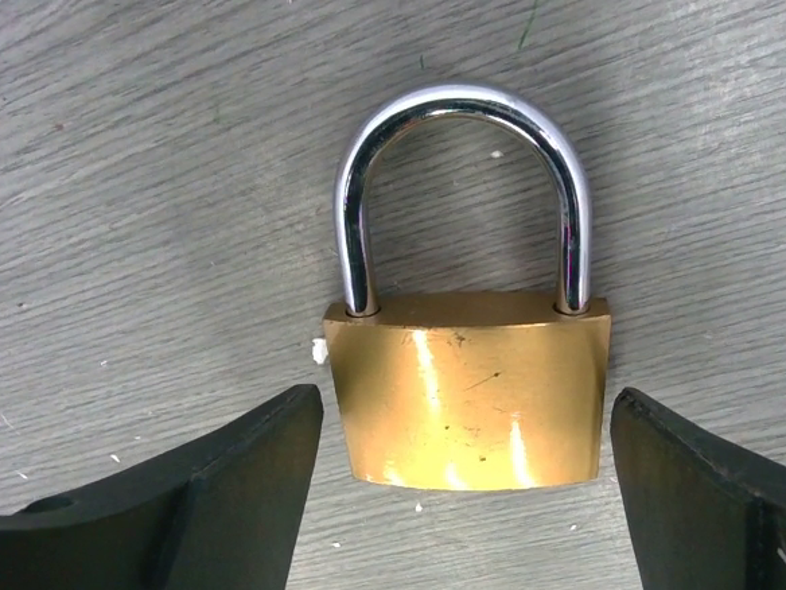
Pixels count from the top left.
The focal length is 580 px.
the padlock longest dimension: 0.091 m
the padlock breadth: 0.055 m
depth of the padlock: 0.131 m
